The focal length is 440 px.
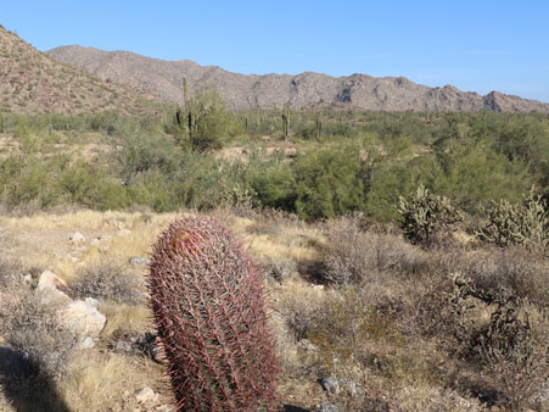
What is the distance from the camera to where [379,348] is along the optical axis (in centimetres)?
451

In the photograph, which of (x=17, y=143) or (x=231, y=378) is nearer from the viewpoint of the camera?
(x=231, y=378)

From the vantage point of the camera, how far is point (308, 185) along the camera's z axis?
470 inches

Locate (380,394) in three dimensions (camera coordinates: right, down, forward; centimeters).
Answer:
(83, 146, 354)

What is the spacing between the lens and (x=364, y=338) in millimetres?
4669

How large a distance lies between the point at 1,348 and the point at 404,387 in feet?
12.1

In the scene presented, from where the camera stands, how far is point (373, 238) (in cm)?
790

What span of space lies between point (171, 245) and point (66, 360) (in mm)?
2939

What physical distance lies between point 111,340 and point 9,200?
877cm

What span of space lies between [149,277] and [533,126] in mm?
24845

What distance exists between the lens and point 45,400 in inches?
152

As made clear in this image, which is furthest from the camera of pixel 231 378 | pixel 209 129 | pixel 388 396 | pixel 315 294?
pixel 209 129

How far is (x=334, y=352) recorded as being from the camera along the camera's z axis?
4.46m

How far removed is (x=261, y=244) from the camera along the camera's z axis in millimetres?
9192

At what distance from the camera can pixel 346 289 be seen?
6.17 m

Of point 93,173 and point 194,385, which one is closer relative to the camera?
point 194,385

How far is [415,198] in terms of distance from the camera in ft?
32.2

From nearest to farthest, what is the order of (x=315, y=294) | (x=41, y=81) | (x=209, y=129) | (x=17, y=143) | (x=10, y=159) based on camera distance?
(x=315, y=294) → (x=10, y=159) → (x=17, y=143) → (x=209, y=129) → (x=41, y=81)

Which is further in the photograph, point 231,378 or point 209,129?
point 209,129

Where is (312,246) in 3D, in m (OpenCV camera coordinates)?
(0.79, 0.84, 9.28)

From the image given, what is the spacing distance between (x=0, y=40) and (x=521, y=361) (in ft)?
161

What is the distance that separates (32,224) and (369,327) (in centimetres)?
832

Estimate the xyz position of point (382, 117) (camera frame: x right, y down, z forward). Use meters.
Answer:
(12.42, -10.15, 50.24)
